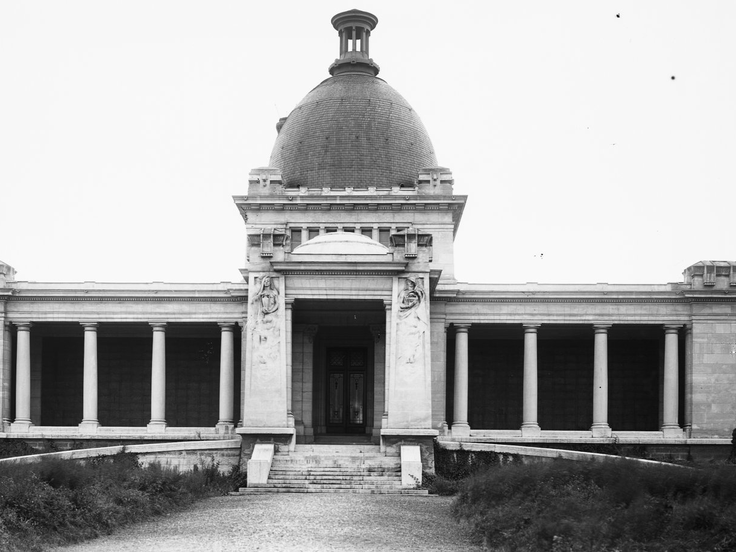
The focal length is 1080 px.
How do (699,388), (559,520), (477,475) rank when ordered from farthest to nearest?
(699,388) → (477,475) → (559,520)

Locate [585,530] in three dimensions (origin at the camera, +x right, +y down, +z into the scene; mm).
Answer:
(4082, 4781, 20497)

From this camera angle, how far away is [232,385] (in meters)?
48.0

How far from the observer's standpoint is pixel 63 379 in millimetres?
52719

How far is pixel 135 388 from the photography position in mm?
52437

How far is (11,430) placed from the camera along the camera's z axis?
154 feet

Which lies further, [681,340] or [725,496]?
[681,340]

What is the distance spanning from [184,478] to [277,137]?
27.3 metres

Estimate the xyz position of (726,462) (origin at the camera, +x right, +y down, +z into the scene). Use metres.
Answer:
(10.41, 5.42, 31.69)

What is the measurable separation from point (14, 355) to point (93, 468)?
68.9 ft

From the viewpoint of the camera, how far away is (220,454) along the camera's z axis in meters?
39.1

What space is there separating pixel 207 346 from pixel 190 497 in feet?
69.5

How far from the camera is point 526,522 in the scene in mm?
23413

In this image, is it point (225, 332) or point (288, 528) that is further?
point (225, 332)

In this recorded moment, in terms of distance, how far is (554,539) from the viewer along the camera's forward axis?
2068cm

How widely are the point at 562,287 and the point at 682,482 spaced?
2503 centimetres

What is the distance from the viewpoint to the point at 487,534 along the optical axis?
78.2 ft

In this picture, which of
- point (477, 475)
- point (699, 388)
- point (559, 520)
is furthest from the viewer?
point (699, 388)

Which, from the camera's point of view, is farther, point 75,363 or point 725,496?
point 75,363

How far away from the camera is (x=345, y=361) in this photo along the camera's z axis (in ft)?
159

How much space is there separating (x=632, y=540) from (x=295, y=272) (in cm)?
2234

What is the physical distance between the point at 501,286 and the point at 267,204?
1177 centimetres

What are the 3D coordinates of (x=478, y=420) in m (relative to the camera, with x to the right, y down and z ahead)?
(5.36, 6.98, 52.45)
